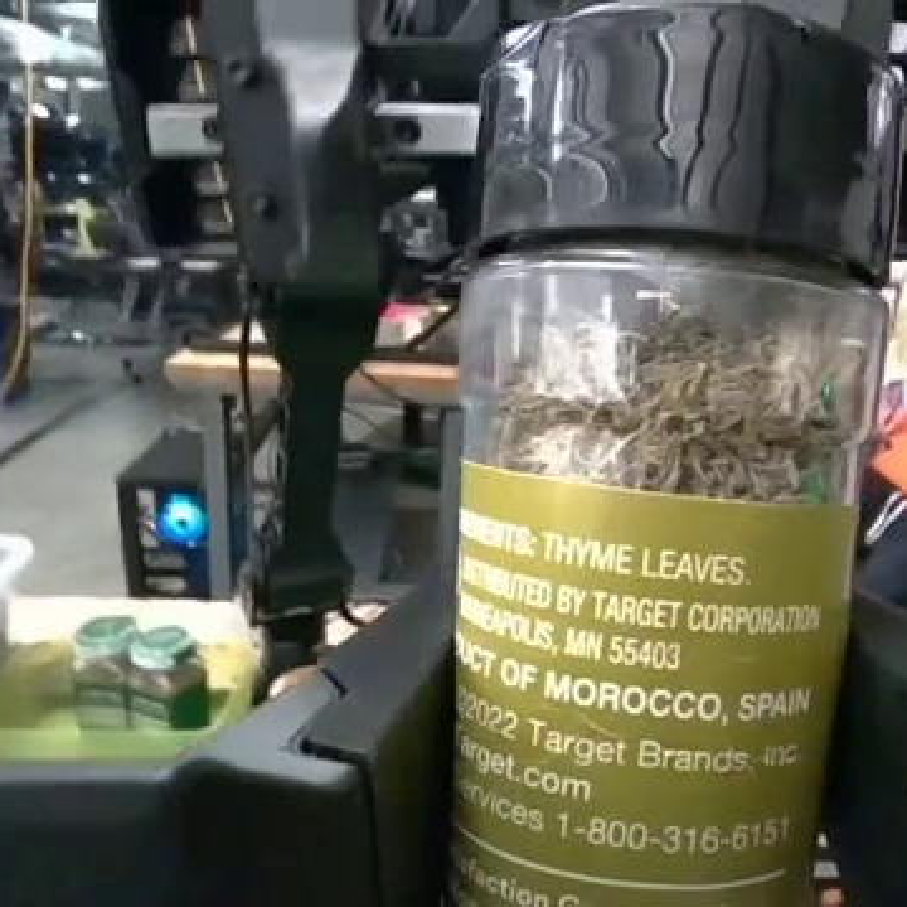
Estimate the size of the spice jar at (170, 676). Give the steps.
Physical size ≈ 7.5 cm
Endpoints: (170, 628), (170, 729)
Size in the image = 729 - 628 = 101 px
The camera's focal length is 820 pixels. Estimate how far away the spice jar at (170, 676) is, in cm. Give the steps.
Distance = focal length * physical size / size in the image = 820 * 7.5 / 101 = 60.9 cm
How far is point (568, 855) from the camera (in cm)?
7.5
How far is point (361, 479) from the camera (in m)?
3.20
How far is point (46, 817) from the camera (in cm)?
3.5
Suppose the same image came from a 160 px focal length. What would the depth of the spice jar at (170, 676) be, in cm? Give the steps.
Distance = focal length * physical size / size in the image = 160 * 7.5 / 101 = 11.9 cm
